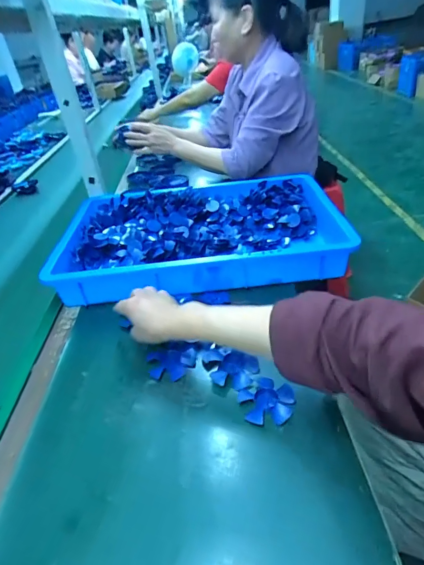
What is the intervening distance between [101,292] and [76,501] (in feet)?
1.155

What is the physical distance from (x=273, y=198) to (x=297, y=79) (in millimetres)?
424

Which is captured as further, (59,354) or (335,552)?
(59,354)

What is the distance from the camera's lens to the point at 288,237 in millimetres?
800

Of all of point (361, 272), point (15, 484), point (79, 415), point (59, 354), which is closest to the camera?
point (15, 484)

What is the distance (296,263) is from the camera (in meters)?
0.655

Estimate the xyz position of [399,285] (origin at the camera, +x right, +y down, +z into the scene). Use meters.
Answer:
(0.913, 0.013, 1.806)

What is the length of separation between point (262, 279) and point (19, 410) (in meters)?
0.434

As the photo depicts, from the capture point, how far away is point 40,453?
0.452 metres

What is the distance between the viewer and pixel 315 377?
0.393 meters

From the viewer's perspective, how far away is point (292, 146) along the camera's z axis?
1.177 meters

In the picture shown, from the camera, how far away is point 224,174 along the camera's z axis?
118.0cm

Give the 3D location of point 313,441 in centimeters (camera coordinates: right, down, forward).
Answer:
(11.9, 18.7, 43.7)

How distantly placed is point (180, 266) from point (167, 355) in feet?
0.529

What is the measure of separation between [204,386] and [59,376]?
222 mm

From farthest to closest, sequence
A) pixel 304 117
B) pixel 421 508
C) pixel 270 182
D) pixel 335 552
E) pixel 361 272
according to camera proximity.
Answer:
pixel 361 272
pixel 304 117
pixel 270 182
pixel 421 508
pixel 335 552

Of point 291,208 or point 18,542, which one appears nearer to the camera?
point 18,542

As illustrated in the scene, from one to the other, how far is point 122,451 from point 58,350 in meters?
0.233

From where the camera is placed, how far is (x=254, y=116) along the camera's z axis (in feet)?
3.646

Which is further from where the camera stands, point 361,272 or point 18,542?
point 361,272

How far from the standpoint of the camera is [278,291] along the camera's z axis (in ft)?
2.255

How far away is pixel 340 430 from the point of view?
444mm

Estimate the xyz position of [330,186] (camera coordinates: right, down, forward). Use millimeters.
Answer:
(526, -427, 1644)
